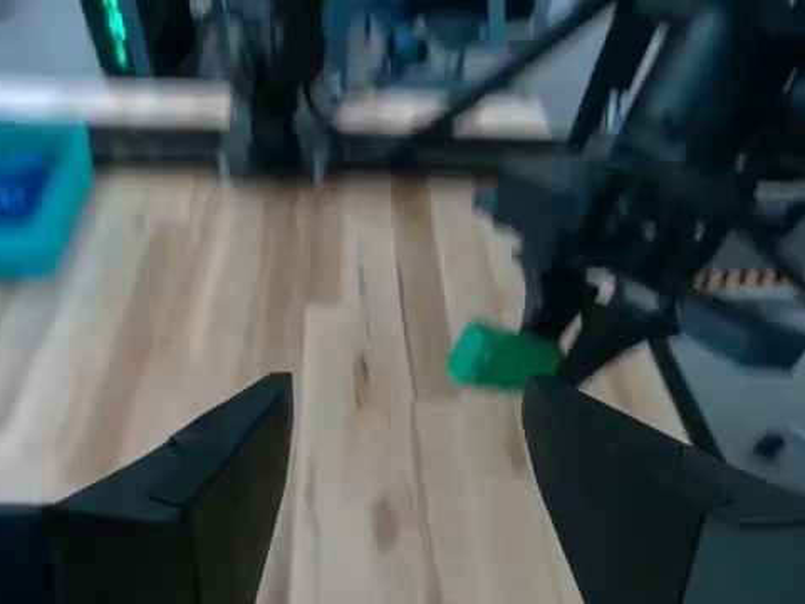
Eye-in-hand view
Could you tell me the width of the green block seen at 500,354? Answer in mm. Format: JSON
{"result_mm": 33}

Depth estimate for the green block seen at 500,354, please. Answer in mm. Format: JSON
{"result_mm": 301}

